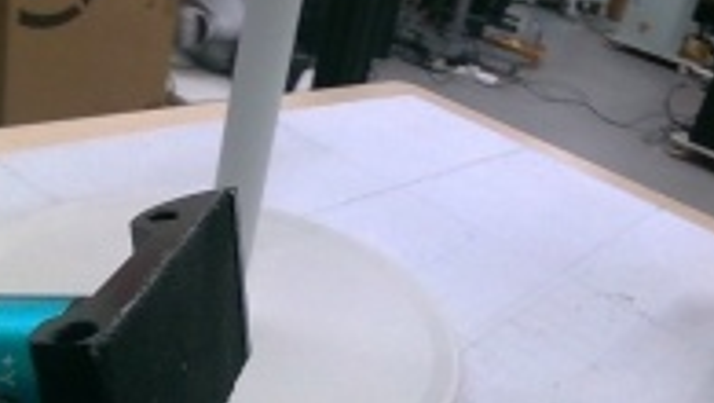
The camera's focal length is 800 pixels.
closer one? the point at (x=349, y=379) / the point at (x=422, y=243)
the point at (x=349, y=379)

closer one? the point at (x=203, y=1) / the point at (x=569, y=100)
the point at (x=203, y=1)

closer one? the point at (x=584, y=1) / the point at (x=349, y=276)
the point at (x=349, y=276)

